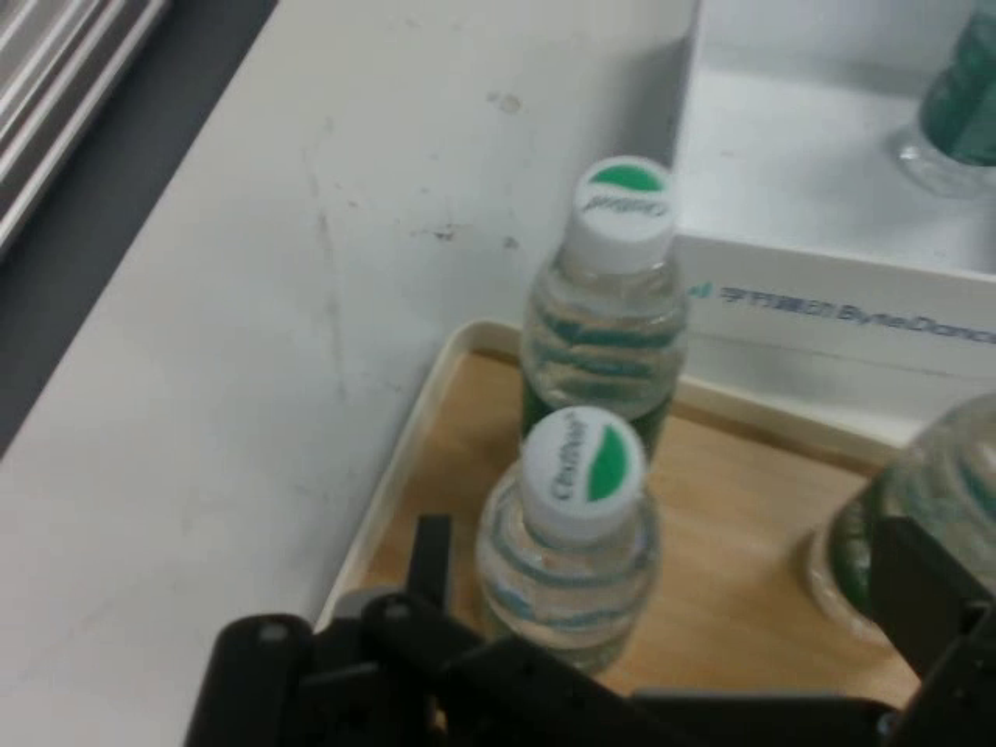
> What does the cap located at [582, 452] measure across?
3.2 cm
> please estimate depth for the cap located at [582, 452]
24.1 cm
